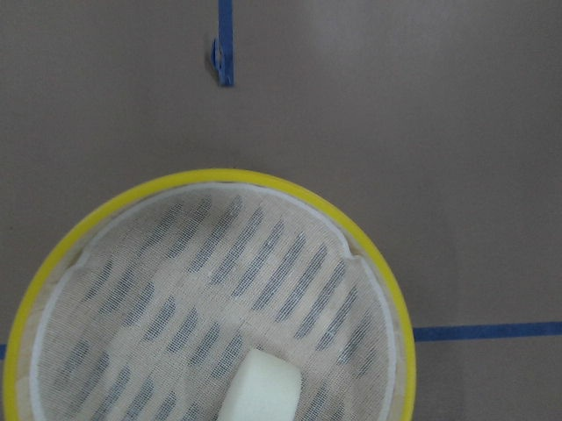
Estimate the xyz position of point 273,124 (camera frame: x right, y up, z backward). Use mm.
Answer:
(-5, 62, -289)

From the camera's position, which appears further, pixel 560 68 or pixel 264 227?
pixel 560 68

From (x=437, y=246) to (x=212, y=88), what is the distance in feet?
0.643

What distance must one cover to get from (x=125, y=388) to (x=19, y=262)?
111mm

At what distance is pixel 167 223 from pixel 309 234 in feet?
0.291

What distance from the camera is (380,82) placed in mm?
296

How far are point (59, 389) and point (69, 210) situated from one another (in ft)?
0.368

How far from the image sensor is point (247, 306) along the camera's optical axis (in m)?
0.256

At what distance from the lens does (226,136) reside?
0.286 meters

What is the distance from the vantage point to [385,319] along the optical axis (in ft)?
0.815

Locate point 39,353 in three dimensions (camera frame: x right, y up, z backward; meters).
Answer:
(-0.136, -0.079, -0.228)

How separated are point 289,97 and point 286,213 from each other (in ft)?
0.297

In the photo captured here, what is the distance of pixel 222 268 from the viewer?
0.255 m

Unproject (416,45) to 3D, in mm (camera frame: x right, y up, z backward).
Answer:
(99, 123, -298)

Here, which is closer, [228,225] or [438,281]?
[228,225]

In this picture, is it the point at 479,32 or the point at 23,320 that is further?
the point at 479,32

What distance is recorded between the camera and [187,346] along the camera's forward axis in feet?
0.824

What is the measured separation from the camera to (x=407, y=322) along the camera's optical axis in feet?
0.739

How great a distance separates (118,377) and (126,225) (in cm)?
9.2

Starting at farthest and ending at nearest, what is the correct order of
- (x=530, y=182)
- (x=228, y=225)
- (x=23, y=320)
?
(x=530, y=182) → (x=228, y=225) → (x=23, y=320)

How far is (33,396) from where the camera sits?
0.223 m

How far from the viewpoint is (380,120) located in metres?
0.295

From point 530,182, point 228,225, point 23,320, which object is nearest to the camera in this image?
point 23,320
